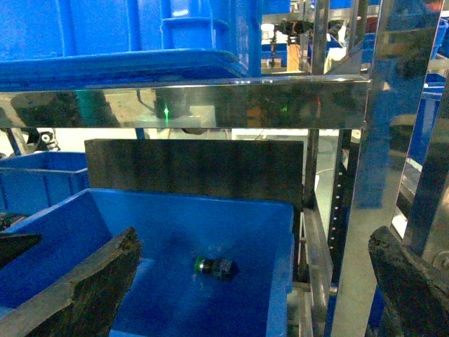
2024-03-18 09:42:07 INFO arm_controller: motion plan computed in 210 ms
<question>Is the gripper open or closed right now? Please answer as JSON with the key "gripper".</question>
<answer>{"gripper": "open"}</answer>
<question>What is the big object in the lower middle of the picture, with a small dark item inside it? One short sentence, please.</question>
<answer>It is an open blue bin.</answer>
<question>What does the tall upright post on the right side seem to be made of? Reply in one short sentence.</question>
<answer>It seems to be made of shiny metal.</answer>
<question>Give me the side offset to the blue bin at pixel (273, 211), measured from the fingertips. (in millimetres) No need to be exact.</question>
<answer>71 right</answer>
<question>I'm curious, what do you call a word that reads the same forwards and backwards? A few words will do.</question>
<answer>A palindrome</answer>
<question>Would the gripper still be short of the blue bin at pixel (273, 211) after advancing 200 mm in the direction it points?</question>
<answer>Yep</answer>
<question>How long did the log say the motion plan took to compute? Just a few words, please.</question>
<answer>210 ms</answer>
